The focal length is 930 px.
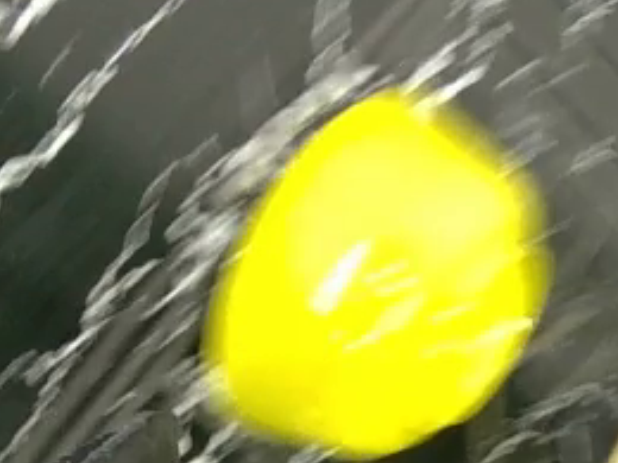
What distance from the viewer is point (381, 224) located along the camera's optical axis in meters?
0.248

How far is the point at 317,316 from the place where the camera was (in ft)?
0.796

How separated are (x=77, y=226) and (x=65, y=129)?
33mm

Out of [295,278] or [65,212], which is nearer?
[295,278]

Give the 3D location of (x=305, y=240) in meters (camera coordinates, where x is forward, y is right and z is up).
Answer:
(0.243, 0.000, -0.003)

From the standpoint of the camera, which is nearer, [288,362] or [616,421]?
[288,362]

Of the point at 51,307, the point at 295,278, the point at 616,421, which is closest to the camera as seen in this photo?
the point at 295,278

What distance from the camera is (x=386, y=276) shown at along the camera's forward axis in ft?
0.809

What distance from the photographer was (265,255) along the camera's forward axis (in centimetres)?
24.5

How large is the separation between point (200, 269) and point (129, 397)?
0.051 m

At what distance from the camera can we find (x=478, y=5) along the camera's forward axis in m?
0.403

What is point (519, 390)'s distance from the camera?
0.377 m

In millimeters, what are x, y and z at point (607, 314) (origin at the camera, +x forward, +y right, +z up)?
(400, 132, -37)

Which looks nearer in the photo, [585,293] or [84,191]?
[84,191]

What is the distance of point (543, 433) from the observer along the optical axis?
37.7 centimetres

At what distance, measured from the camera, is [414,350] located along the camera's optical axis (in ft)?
0.830

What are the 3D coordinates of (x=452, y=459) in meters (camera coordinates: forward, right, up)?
(0.361, 0.057, -0.091)

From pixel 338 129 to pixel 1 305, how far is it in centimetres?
12.9

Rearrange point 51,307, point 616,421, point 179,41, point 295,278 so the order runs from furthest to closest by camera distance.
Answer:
point 616,421 → point 179,41 → point 51,307 → point 295,278

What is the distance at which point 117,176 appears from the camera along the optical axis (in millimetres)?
335

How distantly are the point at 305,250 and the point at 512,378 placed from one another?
168 mm

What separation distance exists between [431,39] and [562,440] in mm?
177

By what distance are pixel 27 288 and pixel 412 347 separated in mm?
136
